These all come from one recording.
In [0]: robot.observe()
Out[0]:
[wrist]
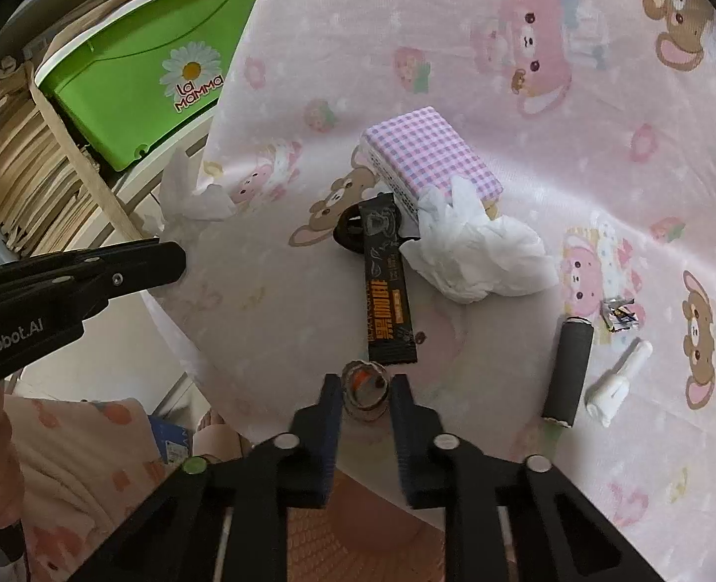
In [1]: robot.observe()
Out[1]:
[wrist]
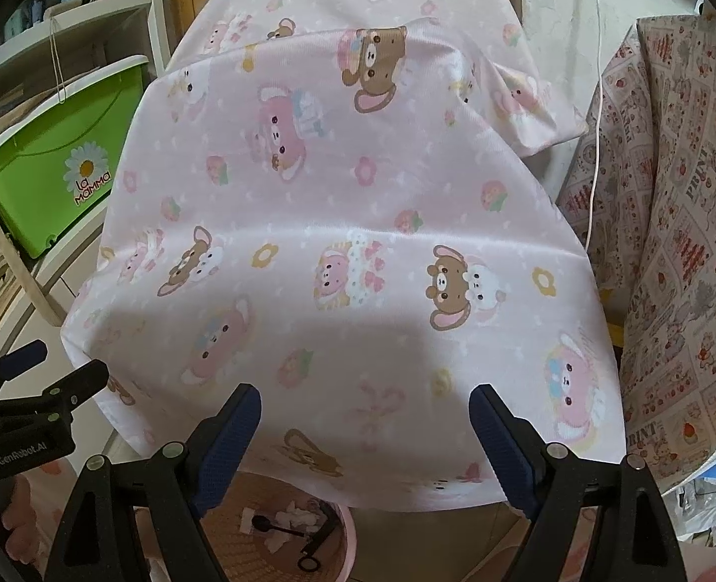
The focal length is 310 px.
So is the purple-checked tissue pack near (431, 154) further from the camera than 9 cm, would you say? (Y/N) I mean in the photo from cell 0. Y
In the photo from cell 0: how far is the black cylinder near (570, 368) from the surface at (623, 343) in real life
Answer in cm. 4.6
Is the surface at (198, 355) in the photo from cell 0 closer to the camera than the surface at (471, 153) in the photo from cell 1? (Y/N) Y
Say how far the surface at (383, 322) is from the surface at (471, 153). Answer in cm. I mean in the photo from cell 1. 15.0
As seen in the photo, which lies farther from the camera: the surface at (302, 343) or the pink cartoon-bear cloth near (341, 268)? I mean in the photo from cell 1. pink cartoon-bear cloth near (341, 268)
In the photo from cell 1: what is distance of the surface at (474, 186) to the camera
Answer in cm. 23.4
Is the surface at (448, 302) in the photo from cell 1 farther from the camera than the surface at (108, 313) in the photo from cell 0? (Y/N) N
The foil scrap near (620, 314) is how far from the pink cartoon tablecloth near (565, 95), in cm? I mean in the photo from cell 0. 12.3
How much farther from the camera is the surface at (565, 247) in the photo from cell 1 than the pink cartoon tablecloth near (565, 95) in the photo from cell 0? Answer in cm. 14.4
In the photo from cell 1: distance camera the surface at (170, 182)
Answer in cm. 27.2
